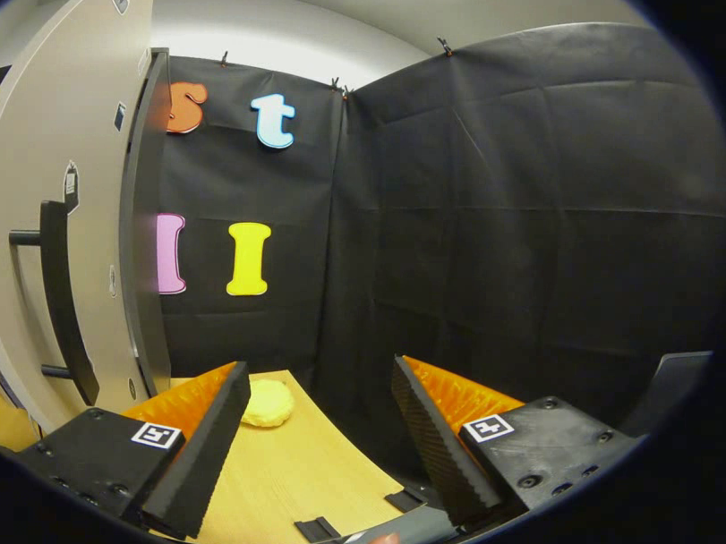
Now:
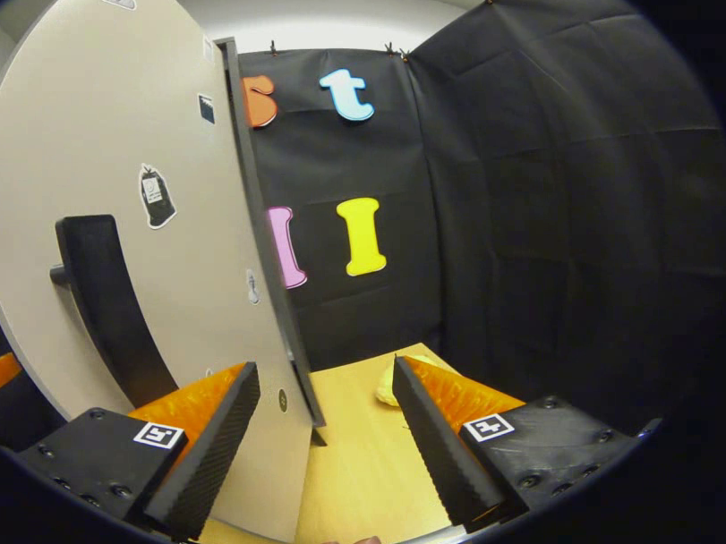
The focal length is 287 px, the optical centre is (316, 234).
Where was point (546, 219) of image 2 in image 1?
[429, 274]
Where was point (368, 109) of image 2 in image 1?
[288, 139]
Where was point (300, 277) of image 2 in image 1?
[179, 286]
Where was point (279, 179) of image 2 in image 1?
[181, 188]
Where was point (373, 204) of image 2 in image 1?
[266, 231]
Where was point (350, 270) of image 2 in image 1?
[230, 289]
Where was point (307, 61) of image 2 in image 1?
[249, 79]
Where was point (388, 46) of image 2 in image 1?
[333, 81]
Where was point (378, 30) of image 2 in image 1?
[330, 60]
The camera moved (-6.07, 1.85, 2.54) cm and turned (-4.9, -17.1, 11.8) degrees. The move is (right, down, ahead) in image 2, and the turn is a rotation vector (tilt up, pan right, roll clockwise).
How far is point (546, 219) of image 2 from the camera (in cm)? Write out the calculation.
Match in image 1: (429, 274)
Lens distortion: too large to triangulate
Estimated depth ≈ 42.1 cm
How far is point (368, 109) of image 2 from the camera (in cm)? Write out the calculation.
Match in image 1: (288, 139)
Lens distortion: too large to triangulate
Estimated depth ≈ 70.3 cm
